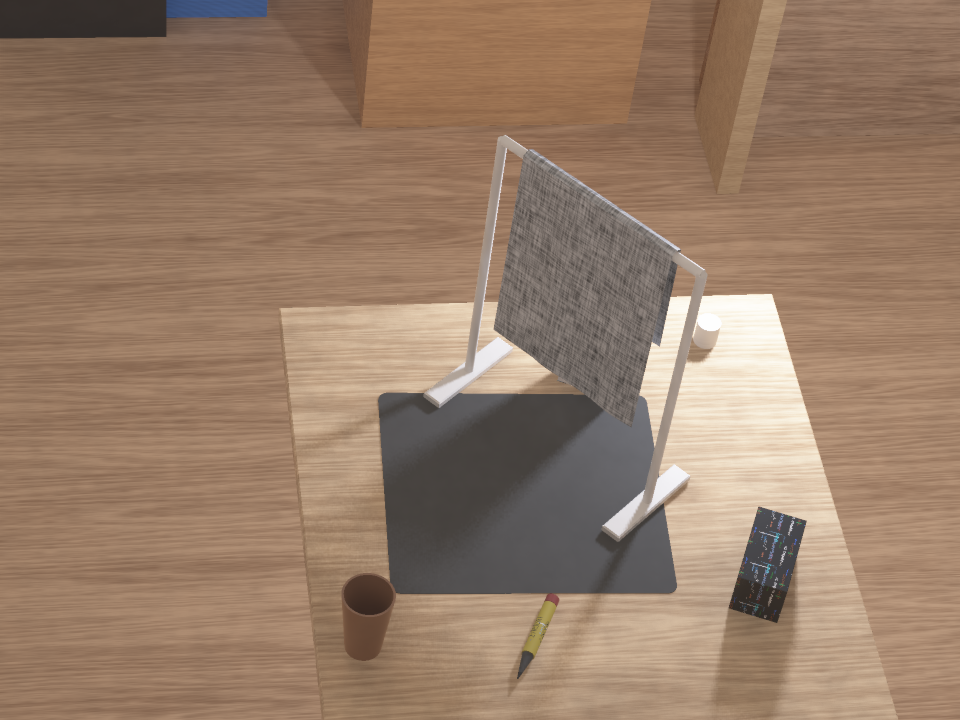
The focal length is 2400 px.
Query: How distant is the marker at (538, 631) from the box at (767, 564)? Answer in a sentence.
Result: The Euclidean distance from the box at (767, 564) to the marker at (538, 631) measures 0.3 m.
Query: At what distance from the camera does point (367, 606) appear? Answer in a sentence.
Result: Point (367, 606) has a depth from the camera of 3.1 m.
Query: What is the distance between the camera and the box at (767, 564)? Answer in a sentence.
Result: The camera is separated from the box at (767, 564) by 3.2 m.
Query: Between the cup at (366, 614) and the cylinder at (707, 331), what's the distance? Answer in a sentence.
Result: The real-world distance between the cup at (366, 614) and the cylinder at (707, 331) is approximately 0.7 m.
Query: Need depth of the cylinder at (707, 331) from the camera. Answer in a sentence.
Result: The cylinder at (707, 331) has a depth from the camera of 3.5 m.
